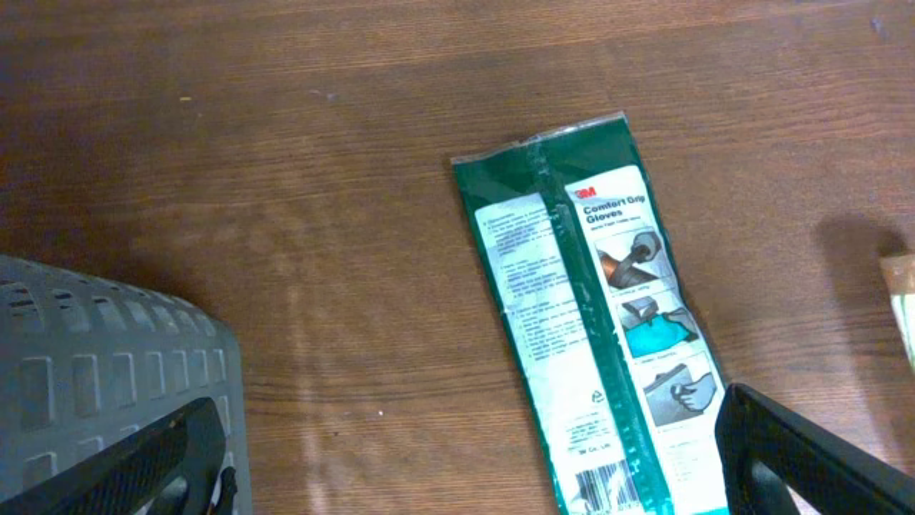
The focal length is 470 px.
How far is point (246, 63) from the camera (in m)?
0.397
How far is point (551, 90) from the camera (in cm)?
37.3
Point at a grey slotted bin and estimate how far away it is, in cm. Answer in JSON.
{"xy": [116, 351], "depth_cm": 21.6}
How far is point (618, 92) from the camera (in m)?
0.369
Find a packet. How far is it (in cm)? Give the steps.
Pixel: (624, 386)
Edge pixels: (516, 359), (685, 305)
Size in the image = sqrt((685 - 516)**2 + (359 - 305)**2) = 177 px
True size ~ 12.6 cm
Depth = focal length * true size / size in the image = 470 * 12.6 / 177 = 33.5 cm
